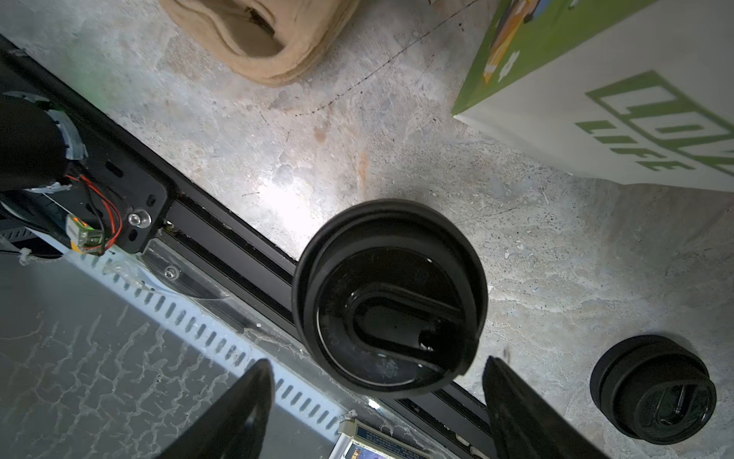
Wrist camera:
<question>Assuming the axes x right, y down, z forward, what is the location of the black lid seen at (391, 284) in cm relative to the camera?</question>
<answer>(0.5, 2.2, 10.2)</answer>
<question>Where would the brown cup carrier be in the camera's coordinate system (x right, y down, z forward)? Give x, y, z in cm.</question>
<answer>(-7.2, -12.0, 17.5)</answer>
